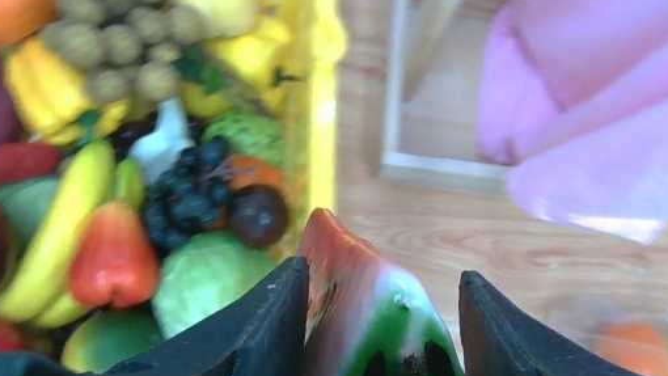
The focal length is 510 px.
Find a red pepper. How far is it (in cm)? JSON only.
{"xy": [113, 271], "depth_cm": 36.0}
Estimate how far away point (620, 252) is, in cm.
58.4
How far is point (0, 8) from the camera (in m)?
0.364
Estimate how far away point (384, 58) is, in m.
0.591
